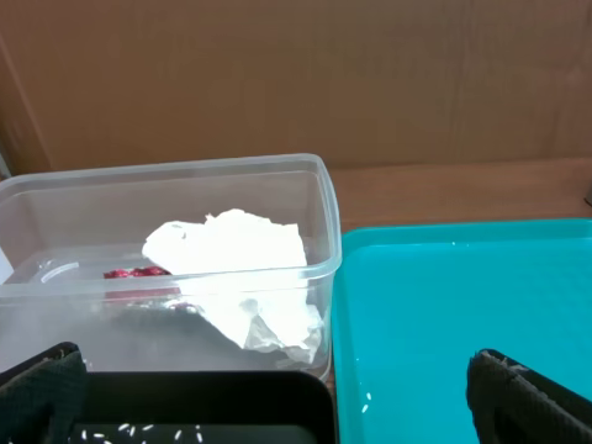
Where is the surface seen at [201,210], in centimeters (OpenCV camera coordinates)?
(-9.6, -1.2, 40.1)

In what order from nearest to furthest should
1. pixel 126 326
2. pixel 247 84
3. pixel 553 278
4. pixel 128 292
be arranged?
pixel 128 292 < pixel 126 326 < pixel 553 278 < pixel 247 84

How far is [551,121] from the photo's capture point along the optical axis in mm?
574

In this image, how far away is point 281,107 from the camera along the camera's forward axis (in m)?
0.584

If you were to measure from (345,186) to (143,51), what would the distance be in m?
0.343

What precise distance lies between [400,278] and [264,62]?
13.84 inches

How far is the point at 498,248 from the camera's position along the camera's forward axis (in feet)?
1.343

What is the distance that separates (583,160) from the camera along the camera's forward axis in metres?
0.582

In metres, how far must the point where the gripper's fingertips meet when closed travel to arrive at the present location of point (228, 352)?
0.212

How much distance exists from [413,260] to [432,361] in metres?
0.125

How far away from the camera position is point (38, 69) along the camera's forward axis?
0.582 meters

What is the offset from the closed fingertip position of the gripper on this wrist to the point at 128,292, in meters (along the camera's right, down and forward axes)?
(-0.094, 0.008, 0.137)

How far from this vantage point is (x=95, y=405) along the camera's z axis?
26.0 centimetres

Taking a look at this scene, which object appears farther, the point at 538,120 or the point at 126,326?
the point at 538,120

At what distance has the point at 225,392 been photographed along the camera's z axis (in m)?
0.252

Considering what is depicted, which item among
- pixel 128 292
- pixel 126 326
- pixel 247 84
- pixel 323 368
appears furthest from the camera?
pixel 247 84

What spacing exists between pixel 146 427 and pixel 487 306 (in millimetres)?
281

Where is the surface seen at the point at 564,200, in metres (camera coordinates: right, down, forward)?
(0.321, -0.026, 0.490)

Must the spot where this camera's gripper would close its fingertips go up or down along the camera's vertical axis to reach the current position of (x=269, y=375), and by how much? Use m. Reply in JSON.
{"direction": "down", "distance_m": 0.060}

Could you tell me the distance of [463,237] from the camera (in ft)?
1.387

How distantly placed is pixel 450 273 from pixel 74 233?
380mm

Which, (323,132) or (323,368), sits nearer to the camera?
(323,368)

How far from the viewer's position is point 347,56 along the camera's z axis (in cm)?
54.0

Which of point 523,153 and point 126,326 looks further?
point 523,153

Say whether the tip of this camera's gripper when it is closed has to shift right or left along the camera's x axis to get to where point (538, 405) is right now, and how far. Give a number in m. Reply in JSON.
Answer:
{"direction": "right", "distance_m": 0.048}

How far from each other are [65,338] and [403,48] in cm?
50.4

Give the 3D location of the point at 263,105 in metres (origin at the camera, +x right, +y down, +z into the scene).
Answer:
(-0.048, -0.170, 0.583)
